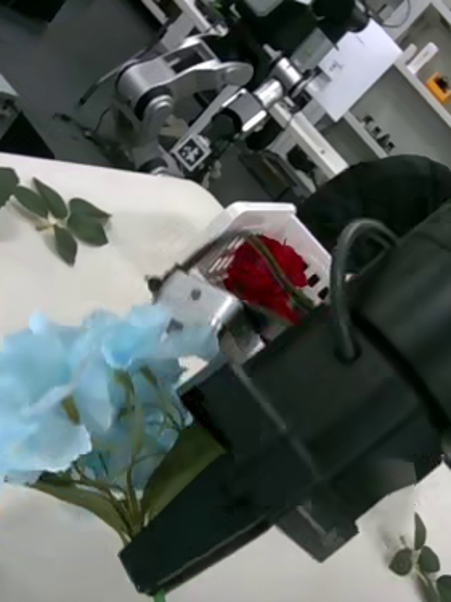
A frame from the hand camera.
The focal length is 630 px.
The point at (227, 252) and the point at (328, 92): which is further from the camera? Answer: the point at (328, 92)
The point at (310, 530) and the point at (170, 214): which is further from the camera? Answer: the point at (170, 214)
The point at (7, 599) and the point at (421, 320): which is further from the camera? Answer: the point at (7, 599)
Please verify whether the lens is less than 100 inches from the point at (440, 16). Answer: nope
From the point at (440, 16), how far is the point at (7, 599)? Answer: 228 inches
